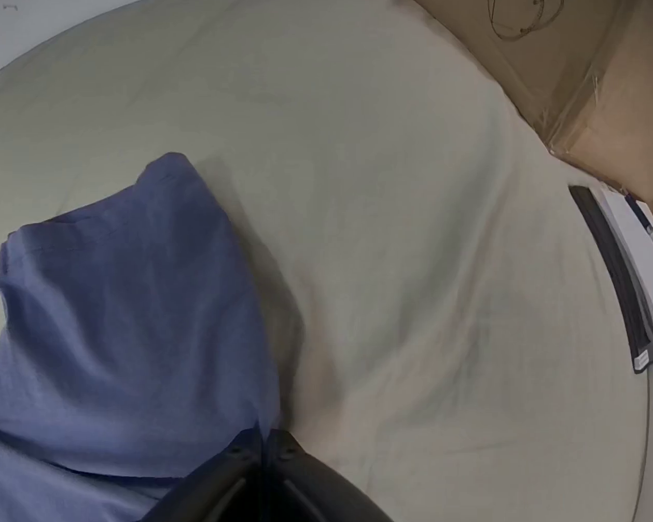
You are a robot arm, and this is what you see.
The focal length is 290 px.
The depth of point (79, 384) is 110mm.
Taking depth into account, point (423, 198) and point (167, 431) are 191mm apart.
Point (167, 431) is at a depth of 109mm.
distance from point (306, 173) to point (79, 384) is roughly 180mm
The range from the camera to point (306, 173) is 174mm.
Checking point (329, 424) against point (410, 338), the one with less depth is point (329, 424).
